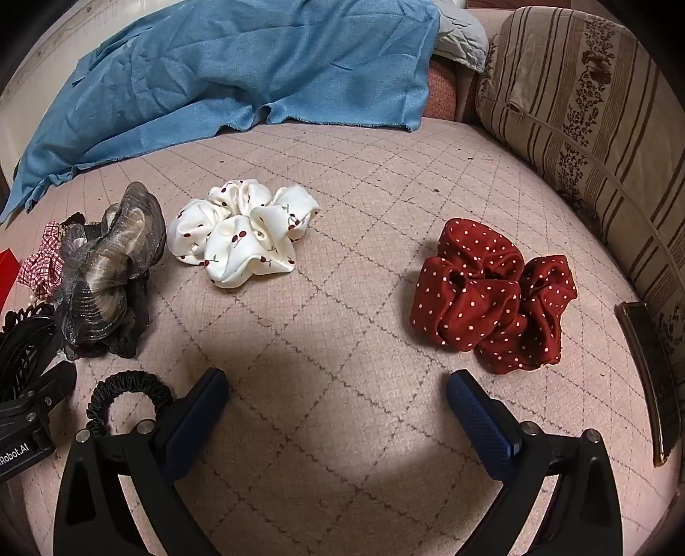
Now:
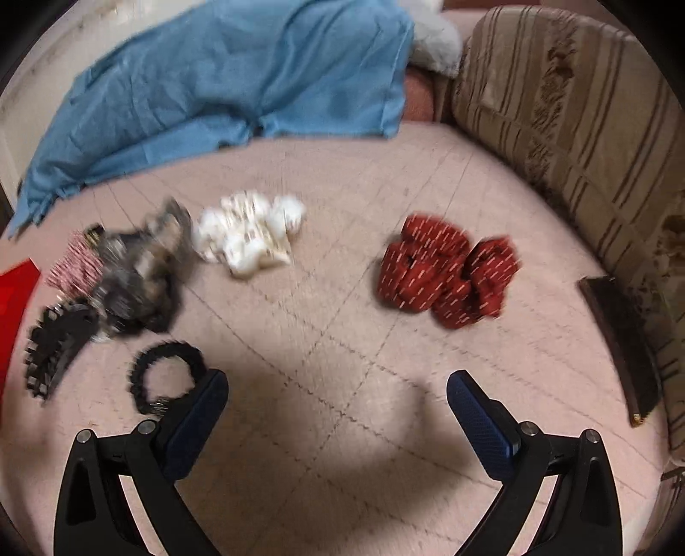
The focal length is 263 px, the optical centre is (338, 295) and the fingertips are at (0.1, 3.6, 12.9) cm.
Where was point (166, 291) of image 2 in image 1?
[127, 307]
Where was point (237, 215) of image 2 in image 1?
[228, 209]
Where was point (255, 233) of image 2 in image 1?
[248, 234]
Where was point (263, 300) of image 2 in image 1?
[254, 322]
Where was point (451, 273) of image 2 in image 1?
[507, 303]
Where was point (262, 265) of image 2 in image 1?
[254, 276]
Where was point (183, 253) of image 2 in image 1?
[147, 256]
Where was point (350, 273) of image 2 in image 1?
[372, 293]
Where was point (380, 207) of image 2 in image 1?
[407, 209]
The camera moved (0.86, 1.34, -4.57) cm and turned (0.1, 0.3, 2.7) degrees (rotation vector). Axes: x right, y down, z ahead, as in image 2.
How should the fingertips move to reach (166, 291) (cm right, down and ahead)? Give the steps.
Same point in image 1: (127, 307)
Lens distortion: too large to triangulate
Depth by eye ≈ 14.0 cm
Right of the camera ≈ -10.8 cm
Down from the camera ≈ -0.2 cm
From the fingertips = (right, down, depth) - fingertips = (-10.8, -0.2, 14.0) - (0.1, 3.6, 12.9) = (-10.9, -3.8, 1.1) cm
Is that point where the fingertips would close? no
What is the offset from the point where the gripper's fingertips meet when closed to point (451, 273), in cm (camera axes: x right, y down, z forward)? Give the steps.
Same point in image 1: (507, 303)
Lens distortion: too large to triangulate
Depth by eye ≈ 14.8 cm
Right of the camera ≈ 6.8 cm
Down from the camera ≈ -1.3 cm
From the fingertips = (right, down, depth) - fingertips = (6.8, -1.3, 14.8) - (0.1, 3.6, 12.9) = (6.7, -4.9, 1.9) cm
Is that point where the fingertips would close? no
